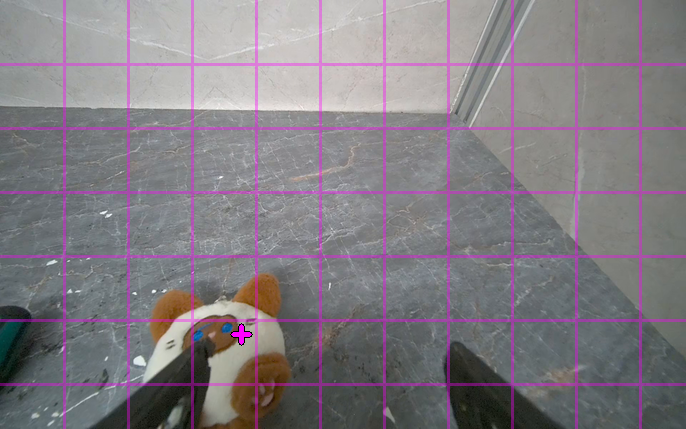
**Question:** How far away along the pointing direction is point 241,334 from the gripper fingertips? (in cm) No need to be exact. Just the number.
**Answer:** 3

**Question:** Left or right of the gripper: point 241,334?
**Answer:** left

